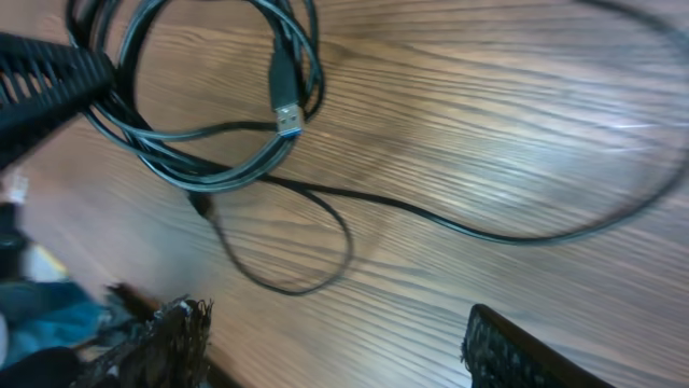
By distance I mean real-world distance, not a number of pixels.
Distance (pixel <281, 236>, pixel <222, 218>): 88 millimetres
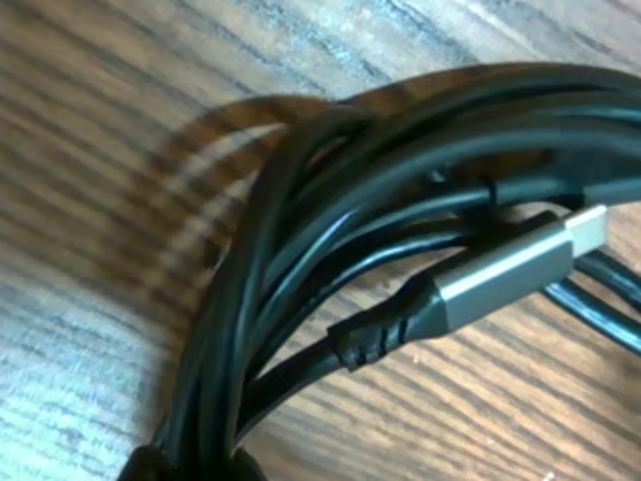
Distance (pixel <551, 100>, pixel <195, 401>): 68 millimetres
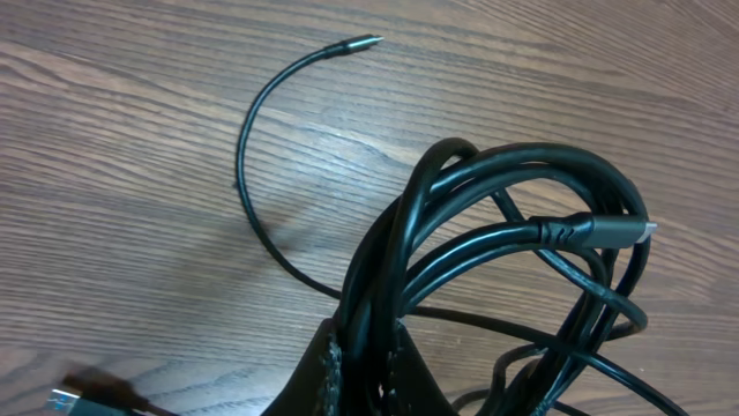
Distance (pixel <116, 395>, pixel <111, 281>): 66 millimetres
